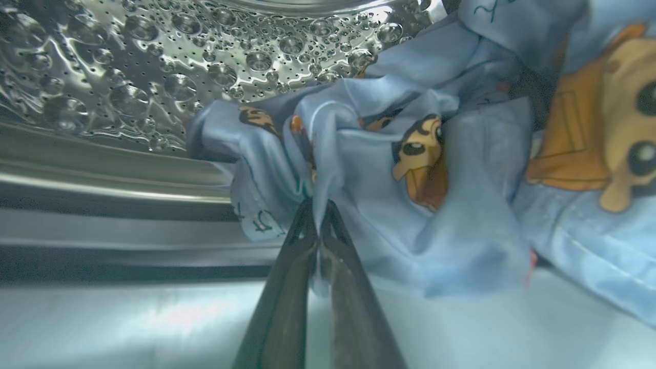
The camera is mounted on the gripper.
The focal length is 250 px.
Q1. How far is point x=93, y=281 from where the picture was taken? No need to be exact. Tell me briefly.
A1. I'd say 110 mm.

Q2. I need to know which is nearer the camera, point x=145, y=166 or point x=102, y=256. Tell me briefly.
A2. Point x=102, y=256 is closer.

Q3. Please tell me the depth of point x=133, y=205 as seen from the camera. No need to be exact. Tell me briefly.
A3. It's roughly 128 mm from the lens.

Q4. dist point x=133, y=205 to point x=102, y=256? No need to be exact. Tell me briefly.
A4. Somewhere around 27 mm.

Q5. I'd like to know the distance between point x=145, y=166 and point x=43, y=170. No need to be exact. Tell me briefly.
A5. Somewhere around 41 mm.

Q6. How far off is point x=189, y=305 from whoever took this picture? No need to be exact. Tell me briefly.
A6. 133 mm or so.

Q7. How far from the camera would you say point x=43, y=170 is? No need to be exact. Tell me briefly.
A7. Its depth is about 108 mm.

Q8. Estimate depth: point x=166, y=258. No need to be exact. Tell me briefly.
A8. Around 130 mm.

